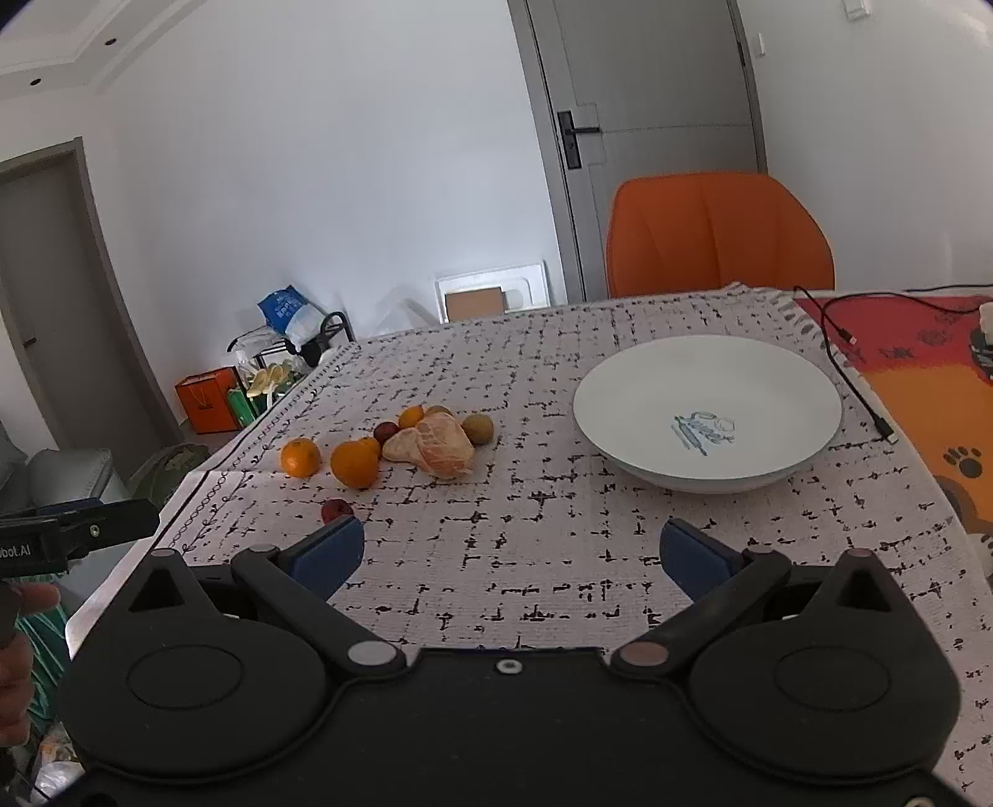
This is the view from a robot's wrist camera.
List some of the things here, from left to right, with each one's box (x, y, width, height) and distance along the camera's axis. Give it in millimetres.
1. orange box: [176, 367, 64, 67]; 2209 mm
2. blue plastic bag: [258, 285, 66, 65]; 1872 mm
3. orange fruit: [280, 438, 42, 41]; 388 mm
4. dark red fruit: [321, 498, 33, 26]; 321 mm
5. orange fruit: [330, 440, 49, 49]; 357 mm
6. orange fruit: [397, 405, 28, 25]; 417 mm
7. white frame: [435, 262, 115, 61]; 1821 mm
8. brown cardboard box: [444, 287, 61, 35]; 1883 mm
9. gray door: [526, 0, 238, 300]; 1386 mm
10. white plate: [573, 335, 269, 158]; 354 mm
11. orange chair: [606, 173, 228, 124]; 805 mm
12. black cable: [794, 284, 199, 160]; 271 mm

